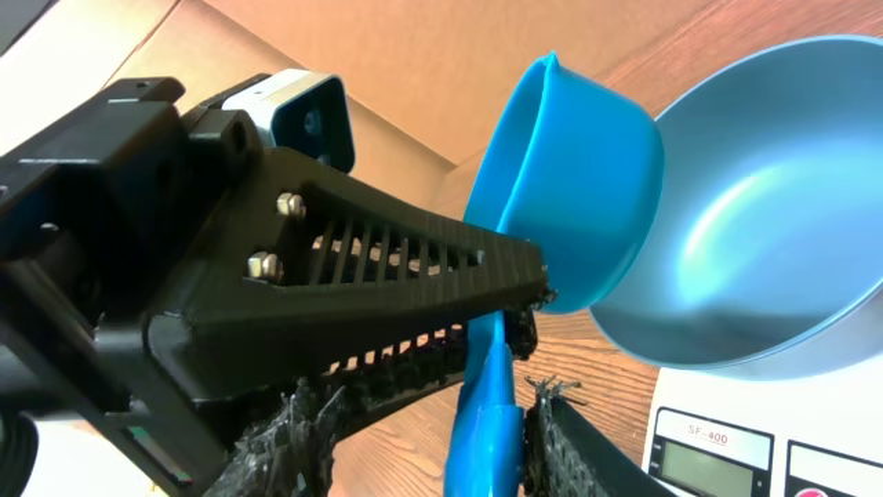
Does the ray from the fingers go within 1 in of the blue scoop? Reply YES or NO.
Answer:
NO
If I'm the end effector, what's the offset to the white scale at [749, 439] from my fingertips?
Answer:
right 6.2 in, down 4.3 in, forward 3.6 in
What advance is still needed to bring the fingertips level with the blue scoop?
Answer:
~1.9 in
